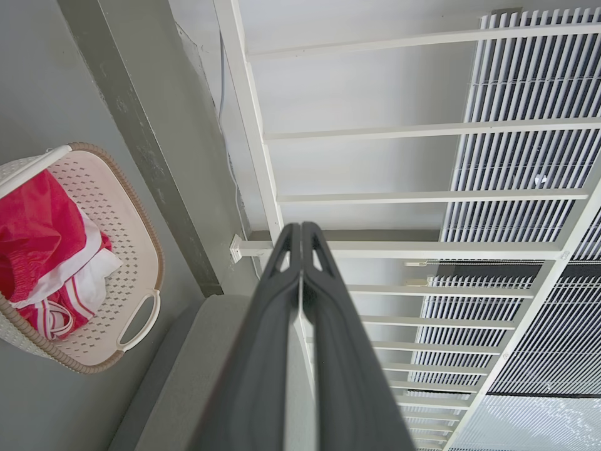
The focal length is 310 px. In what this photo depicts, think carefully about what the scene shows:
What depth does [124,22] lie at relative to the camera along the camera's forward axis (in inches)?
20.22

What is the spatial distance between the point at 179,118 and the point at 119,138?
152 millimetres

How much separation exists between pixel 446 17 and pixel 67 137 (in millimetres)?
857

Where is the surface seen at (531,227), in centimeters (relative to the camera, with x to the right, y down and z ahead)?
(66.3, 0.4, 88.1)

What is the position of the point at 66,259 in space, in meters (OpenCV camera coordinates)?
(-0.327, 0.047, 0.409)

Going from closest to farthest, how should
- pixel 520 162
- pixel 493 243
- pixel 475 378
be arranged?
pixel 520 162 < pixel 493 243 < pixel 475 378

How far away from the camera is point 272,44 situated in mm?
796

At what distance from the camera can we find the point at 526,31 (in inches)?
22.80

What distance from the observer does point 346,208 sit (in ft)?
3.71

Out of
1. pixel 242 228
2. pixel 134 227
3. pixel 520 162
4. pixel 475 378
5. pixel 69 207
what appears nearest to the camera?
pixel 69 207

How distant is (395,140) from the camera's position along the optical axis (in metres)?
0.95

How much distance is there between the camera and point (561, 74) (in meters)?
0.64

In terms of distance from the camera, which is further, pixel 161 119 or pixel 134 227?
pixel 161 119

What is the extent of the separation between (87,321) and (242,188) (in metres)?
0.71

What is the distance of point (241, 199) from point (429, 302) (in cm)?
79.0

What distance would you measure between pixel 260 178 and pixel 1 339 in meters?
0.58

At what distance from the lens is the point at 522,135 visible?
709mm

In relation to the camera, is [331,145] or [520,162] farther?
[331,145]

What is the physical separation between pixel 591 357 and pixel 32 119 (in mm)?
1974

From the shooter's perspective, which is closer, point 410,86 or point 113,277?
point 113,277

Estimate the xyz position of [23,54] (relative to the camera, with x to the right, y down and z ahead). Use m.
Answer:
(-0.408, -0.251, 0.405)

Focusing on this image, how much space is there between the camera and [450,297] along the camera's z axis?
112.7 centimetres

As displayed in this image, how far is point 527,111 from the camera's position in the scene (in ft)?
2.27
